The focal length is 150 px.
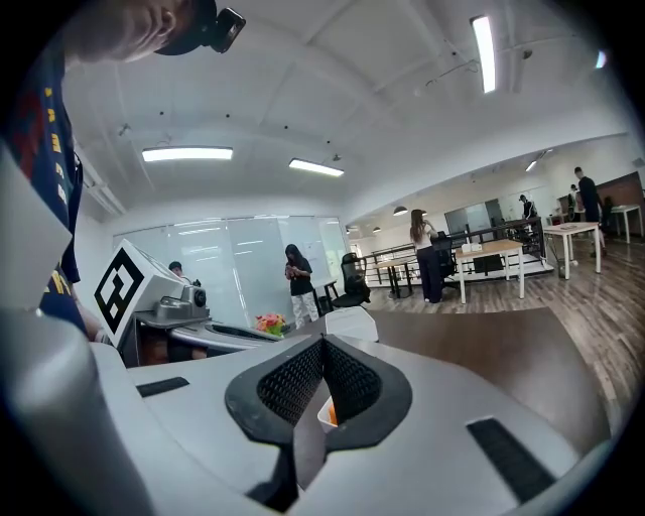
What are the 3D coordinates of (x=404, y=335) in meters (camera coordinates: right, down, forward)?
(0.330, 0.304, 0.540)

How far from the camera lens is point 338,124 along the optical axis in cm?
234.0

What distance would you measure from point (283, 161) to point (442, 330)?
11.803 ft

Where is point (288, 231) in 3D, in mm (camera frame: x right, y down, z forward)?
(-777, -653, 3370)

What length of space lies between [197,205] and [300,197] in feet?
7.717

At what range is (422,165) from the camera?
259.4cm

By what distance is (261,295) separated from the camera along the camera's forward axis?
9.145 feet

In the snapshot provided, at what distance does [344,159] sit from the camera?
328.0cm

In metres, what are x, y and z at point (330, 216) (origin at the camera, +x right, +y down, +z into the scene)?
(0.192, -1.215, 4.114)

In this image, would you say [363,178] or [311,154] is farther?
[363,178]

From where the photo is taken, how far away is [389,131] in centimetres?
253.7

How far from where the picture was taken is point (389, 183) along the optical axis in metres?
3.255

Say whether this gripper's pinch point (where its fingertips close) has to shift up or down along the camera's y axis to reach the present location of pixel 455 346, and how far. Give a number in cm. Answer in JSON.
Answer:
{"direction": "down", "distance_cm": 22.7}

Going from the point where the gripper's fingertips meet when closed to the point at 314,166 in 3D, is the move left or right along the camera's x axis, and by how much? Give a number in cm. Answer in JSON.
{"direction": "left", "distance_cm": 13.8}

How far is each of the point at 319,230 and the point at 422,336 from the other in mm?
3581

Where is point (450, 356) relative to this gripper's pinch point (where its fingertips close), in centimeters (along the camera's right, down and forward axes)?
(39.2, 23.7, 22.6)

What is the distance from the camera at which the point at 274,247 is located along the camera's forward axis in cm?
312.6

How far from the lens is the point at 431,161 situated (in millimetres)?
2435

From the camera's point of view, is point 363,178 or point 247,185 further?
point 363,178

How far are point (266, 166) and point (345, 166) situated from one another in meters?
1.906

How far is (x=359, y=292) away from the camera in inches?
91.19

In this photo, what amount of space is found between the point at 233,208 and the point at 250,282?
1554 millimetres

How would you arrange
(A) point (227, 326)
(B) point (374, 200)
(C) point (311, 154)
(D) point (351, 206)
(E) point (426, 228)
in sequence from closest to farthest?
1. (A) point (227, 326)
2. (E) point (426, 228)
3. (C) point (311, 154)
4. (B) point (374, 200)
5. (D) point (351, 206)

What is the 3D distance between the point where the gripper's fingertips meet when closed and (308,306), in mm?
2442

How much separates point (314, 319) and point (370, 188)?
338.5 cm

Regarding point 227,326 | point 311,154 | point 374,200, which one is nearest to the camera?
point 227,326

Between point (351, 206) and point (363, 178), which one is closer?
point (363, 178)
